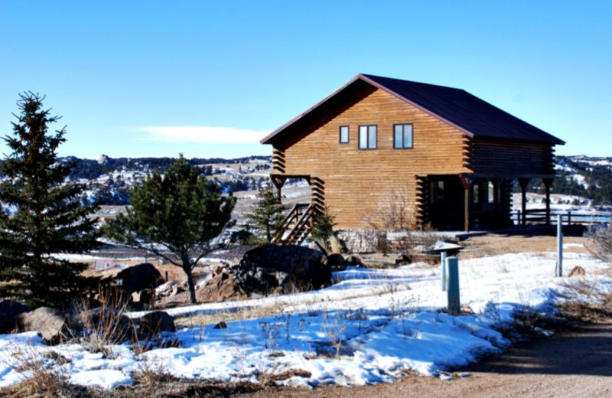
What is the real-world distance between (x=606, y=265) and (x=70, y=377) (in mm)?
12033

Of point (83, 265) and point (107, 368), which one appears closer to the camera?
point (107, 368)

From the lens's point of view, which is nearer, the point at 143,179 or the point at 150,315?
the point at 150,315

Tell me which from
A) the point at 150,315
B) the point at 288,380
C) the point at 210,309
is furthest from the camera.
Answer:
the point at 210,309

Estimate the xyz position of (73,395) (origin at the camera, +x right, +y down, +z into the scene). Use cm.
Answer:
(-225, 190, 521)

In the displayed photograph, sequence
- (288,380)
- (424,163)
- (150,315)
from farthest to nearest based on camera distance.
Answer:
1. (424,163)
2. (150,315)
3. (288,380)

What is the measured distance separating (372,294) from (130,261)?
31160 millimetres

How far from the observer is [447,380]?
6031mm

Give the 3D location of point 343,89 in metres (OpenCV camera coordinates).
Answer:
(1.89, -5.55, 27.36)

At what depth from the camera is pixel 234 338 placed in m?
7.15

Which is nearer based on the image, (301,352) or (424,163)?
(301,352)

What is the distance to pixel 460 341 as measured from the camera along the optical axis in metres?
7.27

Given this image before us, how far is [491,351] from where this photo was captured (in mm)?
7172

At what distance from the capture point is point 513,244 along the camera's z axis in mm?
22328

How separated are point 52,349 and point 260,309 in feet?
15.4

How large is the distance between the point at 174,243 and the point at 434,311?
986 cm

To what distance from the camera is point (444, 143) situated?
2552 cm

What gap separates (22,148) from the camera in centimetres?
1792

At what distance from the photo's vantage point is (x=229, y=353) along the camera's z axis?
6.48 metres

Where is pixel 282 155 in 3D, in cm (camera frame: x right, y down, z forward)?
(-128, -238, 2956)

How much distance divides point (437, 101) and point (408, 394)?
25.3 meters

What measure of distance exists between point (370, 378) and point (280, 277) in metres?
9.32

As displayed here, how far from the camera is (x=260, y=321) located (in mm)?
8273
